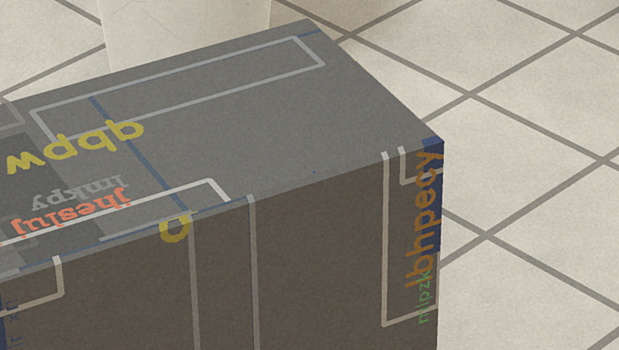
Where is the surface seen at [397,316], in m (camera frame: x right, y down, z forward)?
(0.013, 0.020, 0.274)

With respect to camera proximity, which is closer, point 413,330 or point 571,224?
point 413,330

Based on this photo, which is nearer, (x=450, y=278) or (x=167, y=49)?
(x=450, y=278)

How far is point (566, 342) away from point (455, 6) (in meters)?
0.177

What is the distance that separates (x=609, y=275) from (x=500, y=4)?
5.91 inches

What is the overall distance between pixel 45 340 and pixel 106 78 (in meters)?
0.046

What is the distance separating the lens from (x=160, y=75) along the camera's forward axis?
27.4 cm

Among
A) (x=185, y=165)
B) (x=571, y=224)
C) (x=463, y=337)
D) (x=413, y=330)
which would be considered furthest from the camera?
(x=571, y=224)

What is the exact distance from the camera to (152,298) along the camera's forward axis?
0.249 metres

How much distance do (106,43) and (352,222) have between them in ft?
1.103

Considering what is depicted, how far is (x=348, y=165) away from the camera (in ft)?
0.837

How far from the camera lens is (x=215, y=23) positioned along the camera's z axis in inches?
22.20

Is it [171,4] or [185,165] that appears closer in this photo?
[185,165]

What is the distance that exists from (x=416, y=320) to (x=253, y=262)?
3.3 centimetres

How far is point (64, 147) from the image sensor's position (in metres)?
0.259

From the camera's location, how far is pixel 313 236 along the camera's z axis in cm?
25.8

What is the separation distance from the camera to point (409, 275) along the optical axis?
0.271 metres

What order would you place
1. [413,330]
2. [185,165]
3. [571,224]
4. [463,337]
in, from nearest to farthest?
[185,165]
[413,330]
[463,337]
[571,224]

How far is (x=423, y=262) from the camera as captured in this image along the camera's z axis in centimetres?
27.1

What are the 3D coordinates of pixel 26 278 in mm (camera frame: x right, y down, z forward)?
(-35, 13, 237)

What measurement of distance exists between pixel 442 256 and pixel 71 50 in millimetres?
160

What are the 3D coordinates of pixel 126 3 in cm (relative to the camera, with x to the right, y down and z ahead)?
(-5.4, -5.1, 56.2)

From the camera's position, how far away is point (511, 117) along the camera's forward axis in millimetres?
580
